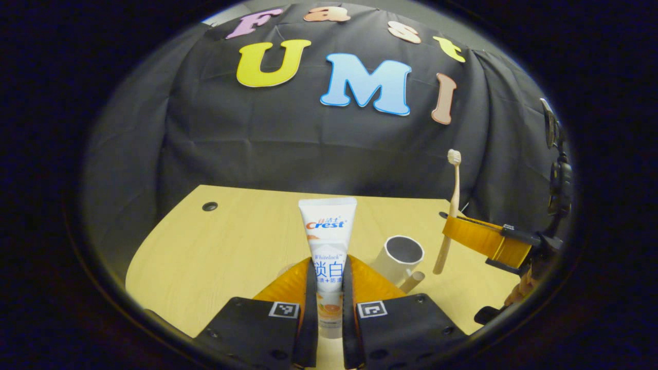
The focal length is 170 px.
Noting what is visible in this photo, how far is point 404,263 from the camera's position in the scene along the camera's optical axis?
210mm

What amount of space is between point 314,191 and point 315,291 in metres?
0.74

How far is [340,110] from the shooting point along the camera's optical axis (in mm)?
673

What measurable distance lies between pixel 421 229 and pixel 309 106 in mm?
728

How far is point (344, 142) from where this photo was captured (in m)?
0.73

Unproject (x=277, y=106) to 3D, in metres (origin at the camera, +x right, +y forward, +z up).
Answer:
(-0.237, 0.642, 0.426)

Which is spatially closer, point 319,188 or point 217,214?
point 217,214

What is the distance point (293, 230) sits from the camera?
414 mm

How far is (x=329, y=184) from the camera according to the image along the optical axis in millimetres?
816

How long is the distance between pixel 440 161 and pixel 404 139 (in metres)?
0.29

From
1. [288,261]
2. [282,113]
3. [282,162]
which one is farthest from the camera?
[282,162]

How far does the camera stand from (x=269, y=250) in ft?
1.06

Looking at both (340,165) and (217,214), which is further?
(340,165)

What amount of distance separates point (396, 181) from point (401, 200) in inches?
7.67

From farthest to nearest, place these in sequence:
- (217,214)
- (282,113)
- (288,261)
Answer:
(282,113) → (217,214) → (288,261)

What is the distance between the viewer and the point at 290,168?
2.511ft

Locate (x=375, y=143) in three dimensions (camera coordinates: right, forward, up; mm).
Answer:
(225, 741, 239)

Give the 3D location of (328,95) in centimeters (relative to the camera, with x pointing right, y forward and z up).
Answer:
(-0.4, 64.8, 48.1)

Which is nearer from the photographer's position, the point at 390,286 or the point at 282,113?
the point at 390,286

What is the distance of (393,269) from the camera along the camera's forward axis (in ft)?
0.73

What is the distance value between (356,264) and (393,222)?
0.43 metres

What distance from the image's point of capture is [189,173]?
66.8 centimetres

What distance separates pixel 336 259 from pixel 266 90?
817 mm
